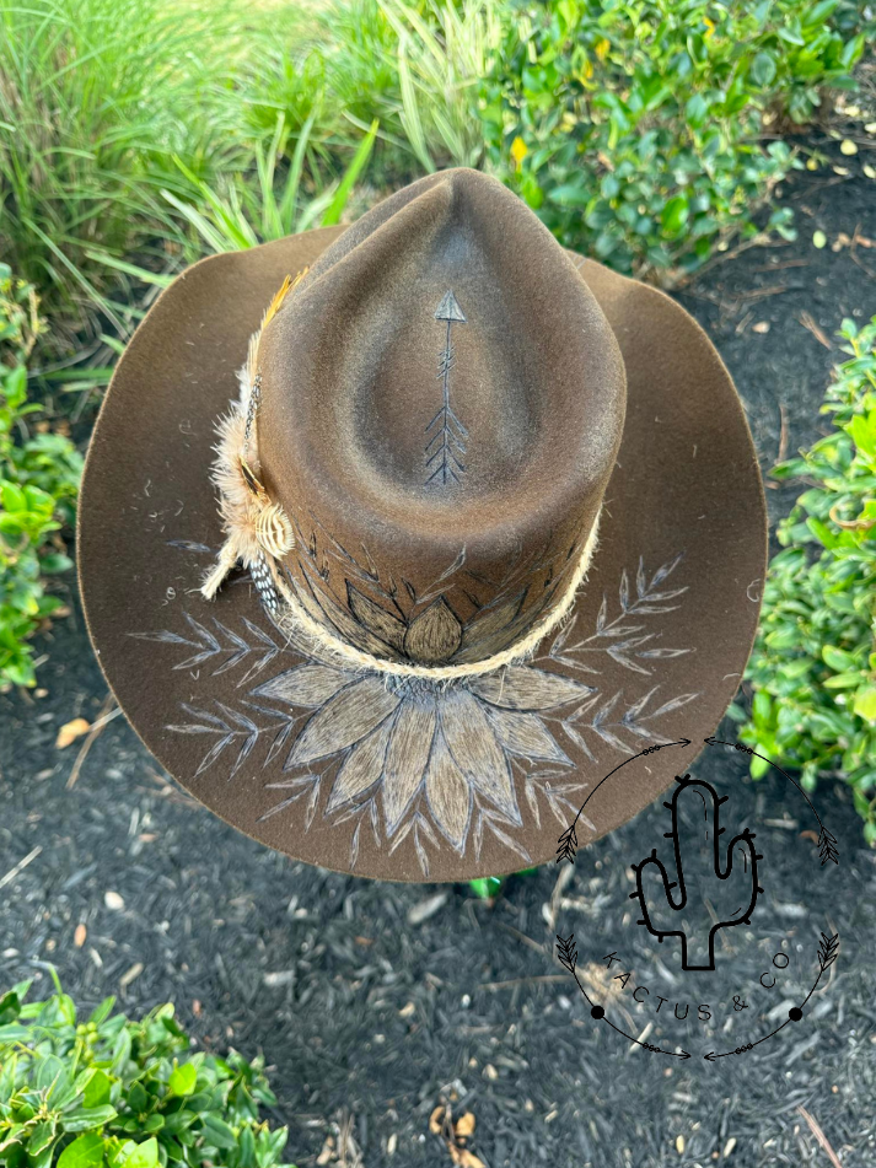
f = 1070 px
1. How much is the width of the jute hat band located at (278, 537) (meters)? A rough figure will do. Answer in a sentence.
The width across the jute hat band located at (278, 537) works out to 0.16 m.
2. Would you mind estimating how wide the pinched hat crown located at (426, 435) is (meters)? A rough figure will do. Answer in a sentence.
The real-world width of the pinched hat crown located at (426, 435) is close to 0.15 m.
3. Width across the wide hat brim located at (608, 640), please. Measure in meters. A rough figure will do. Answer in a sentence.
The wide hat brim located at (608, 640) is approximately 0.34 m in width.
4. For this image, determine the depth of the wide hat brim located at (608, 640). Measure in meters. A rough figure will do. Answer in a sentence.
From the lens, the wide hat brim located at (608, 640) is about 0.54 m away.
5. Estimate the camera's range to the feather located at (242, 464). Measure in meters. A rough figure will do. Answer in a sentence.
Looking through the camera, the feather located at (242, 464) is about 0.47 m away.
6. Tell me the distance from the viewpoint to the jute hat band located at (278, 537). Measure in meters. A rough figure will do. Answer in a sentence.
The camera sees the jute hat band located at (278, 537) at a depth of 0.47 m.
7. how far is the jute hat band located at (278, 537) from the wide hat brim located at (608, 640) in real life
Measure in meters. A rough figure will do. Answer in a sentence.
From the wide hat brim located at (608, 640) to the jute hat band located at (278, 537) it is 0.18 m.
